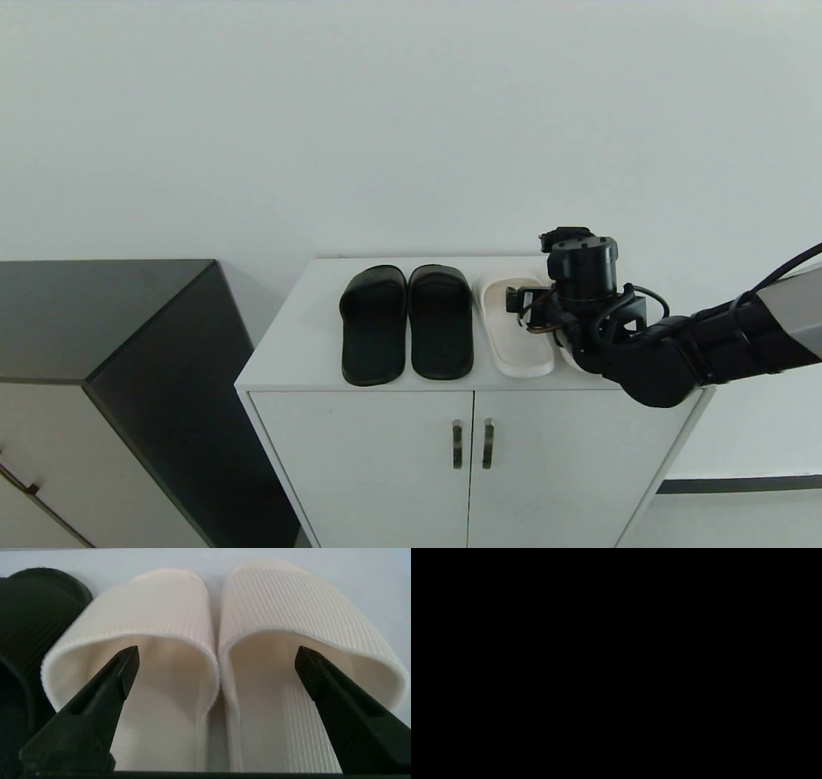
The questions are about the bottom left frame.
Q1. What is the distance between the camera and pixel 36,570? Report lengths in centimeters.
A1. 19.9 cm.

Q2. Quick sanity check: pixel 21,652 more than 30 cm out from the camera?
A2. No.

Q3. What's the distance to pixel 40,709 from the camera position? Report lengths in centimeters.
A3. 12.2 cm.

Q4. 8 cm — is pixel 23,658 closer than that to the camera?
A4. No.

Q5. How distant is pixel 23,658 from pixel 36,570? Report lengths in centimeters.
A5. 13.3 cm.

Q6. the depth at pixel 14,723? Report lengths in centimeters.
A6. 12.9 cm.

